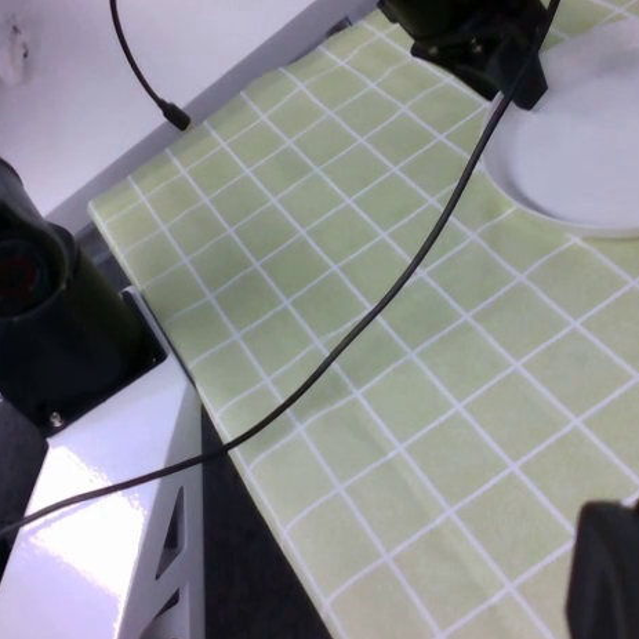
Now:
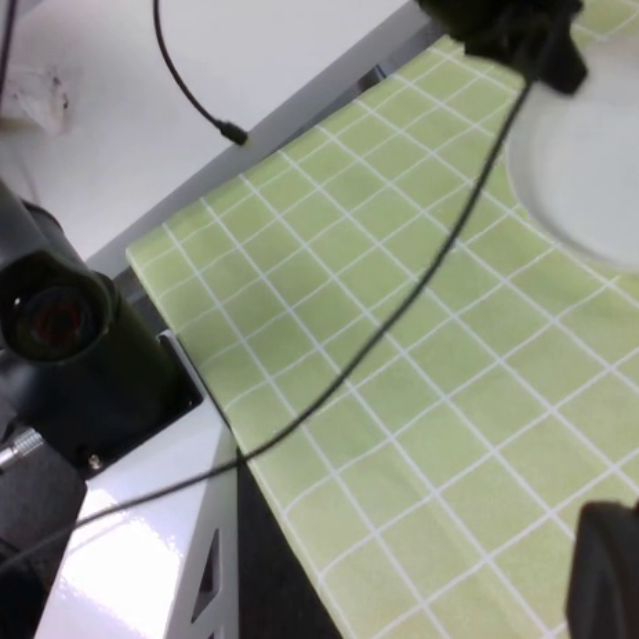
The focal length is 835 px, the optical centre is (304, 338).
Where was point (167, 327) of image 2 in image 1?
[131, 283]
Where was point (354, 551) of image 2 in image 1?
[318, 506]
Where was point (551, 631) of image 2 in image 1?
[511, 582]
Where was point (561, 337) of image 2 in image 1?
[527, 293]
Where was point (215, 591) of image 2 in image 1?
[180, 548]
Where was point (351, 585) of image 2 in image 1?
[315, 540]
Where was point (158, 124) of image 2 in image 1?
[121, 75]
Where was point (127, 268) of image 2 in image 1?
[89, 224]
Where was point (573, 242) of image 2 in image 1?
[541, 197]
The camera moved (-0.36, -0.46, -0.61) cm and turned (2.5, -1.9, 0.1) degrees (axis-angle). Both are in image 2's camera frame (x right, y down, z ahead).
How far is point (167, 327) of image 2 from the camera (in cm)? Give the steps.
Match in image 1: (131, 283)
Lens distortion: small
Without the rotation = (131, 283) rotated by (-2.5, 1.9, -0.1) degrees = (160, 320)
Parallax in x = 160 - 167 = -7 px, too small to triangulate
Depth ≈ 63.4 cm
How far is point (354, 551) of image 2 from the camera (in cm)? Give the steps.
Match in image 1: (318, 506)
Lens distortion: small
Without the rotation = (318, 506) rotated by (-2.5, 1.9, -0.1) degrees = (346, 544)
Parallax in x = 346 - 354 = -8 px, too small to triangulate
Depth ≈ 44.7 cm
